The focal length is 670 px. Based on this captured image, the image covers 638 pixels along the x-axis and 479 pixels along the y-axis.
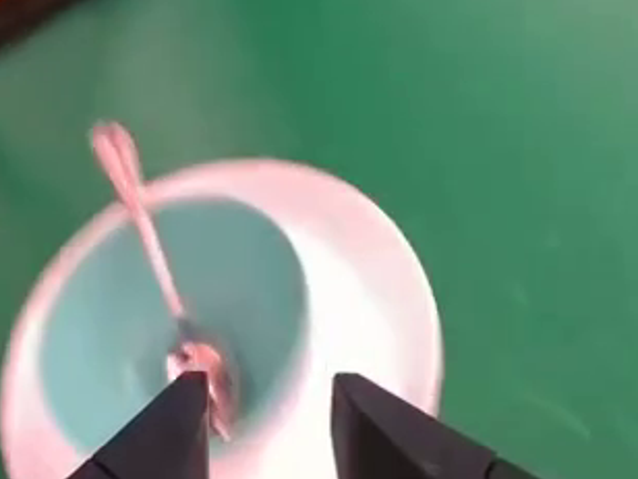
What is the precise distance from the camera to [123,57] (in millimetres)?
539

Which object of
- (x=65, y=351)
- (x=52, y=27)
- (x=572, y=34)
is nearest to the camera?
(x=65, y=351)

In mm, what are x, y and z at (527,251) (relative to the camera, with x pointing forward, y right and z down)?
(379, 109, 7)

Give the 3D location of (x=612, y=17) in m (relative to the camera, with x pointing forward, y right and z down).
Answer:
(0.446, 0.175, -0.133)

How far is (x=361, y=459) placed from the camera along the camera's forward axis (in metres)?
0.092

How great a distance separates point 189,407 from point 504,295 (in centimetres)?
30.3

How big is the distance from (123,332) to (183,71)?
0.235 metres

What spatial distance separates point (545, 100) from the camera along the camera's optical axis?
1.398 feet

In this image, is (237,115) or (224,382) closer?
(224,382)

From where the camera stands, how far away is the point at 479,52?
0.456 meters

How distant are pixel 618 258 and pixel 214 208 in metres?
0.208

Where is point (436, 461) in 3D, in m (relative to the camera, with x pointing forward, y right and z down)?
(0.077, 0.013, 0.025)

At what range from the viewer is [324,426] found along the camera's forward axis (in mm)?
340

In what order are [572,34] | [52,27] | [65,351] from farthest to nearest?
1. [52,27]
2. [572,34]
3. [65,351]

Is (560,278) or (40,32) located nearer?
(560,278)

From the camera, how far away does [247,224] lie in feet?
1.150

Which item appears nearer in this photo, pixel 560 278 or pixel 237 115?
pixel 560 278

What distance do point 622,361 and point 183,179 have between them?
0.278m

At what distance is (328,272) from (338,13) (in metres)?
0.217

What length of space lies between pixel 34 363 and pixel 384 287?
7.54 inches

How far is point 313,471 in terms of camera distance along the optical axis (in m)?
0.329

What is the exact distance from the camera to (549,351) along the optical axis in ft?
1.145

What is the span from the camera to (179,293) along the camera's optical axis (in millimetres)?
367
